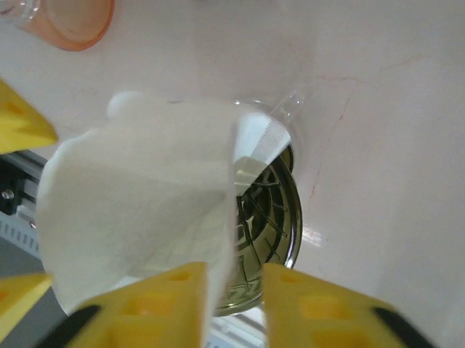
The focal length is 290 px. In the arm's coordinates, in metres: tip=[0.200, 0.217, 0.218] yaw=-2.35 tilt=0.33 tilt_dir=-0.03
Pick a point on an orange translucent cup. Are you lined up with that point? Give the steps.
Orange translucent cup: pixel (70, 18)
Where the gripper would land: (280, 162)
Error right in the image ≈ -0.225 m
Error up in the image ≈ 0.146 m
Image right, in the arm's axes = (cos(yaw), sin(yaw)) = (cos(-2.35), sin(-2.35)) = (-0.703, -0.711)
Image up, in the arm's axes = (-sin(yaw), cos(yaw)) = (0.711, -0.703)
Move = error right × image right + error up × image up = -0.225 × (-0.703, -0.711) + 0.146 × (0.711, -0.703) = (0.262, 0.057) m
Target = tip + move = (0.200, 0.217) + (0.262, 0.057) = (0.462, 0.274) m
Distance to move = √(0.262² + 0.057²) = 0.268 m
Lined up (within 0.02 m)? 0.268 ≥ 0.02, so no
